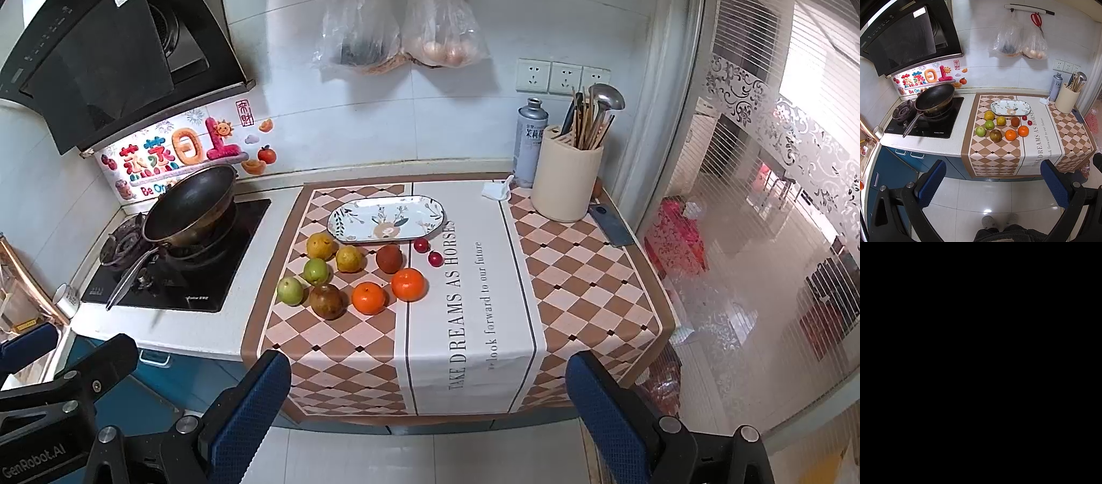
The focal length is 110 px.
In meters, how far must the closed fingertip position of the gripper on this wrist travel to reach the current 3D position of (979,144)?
0.49

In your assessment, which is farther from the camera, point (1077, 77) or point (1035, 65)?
point (1035, 65)

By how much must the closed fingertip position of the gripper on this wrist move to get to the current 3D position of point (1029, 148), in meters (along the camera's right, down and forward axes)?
(0.243, 0.105, 0.427)

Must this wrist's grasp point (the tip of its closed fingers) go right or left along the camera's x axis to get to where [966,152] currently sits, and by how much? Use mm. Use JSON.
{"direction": "left", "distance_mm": 92}

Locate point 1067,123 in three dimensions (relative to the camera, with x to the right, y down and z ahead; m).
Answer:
(0.604, 0.008, 0.638)

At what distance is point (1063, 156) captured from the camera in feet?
1.67

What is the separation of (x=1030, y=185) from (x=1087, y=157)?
2.445 feet

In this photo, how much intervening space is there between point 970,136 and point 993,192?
816mm

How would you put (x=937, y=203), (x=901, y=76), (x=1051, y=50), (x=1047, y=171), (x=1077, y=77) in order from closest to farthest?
1. (x=1047, y=171)
2. (x=1077, y=77)
3. (x=1051, y=50)
4. (x=901, y=76)
5. (x=937, y=203)

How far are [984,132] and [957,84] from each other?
0.53 m

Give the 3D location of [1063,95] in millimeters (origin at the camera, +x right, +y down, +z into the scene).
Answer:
(573, -194, 638)

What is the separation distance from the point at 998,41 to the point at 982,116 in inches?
19.19

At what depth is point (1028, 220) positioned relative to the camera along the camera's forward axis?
767 millimetres

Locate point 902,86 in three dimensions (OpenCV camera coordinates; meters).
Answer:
(-0.840, -0.369, 0.955)

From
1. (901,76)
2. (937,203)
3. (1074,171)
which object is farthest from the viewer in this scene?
(937,203)

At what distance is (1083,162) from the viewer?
56.2cm

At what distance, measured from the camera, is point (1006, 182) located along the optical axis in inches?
43.91

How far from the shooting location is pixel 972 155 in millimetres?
569

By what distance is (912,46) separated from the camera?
48.1cm

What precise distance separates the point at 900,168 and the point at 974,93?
1079mm

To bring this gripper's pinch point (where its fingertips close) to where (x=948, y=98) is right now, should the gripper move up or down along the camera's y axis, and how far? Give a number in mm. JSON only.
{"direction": "up", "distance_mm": 181}

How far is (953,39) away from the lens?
0.54 meters

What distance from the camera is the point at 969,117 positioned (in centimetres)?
76.2

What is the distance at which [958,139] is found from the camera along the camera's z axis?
2.131ft

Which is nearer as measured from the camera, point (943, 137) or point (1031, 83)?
point (943, 137)

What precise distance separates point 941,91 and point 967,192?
1056 mm

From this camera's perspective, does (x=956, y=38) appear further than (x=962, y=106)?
No
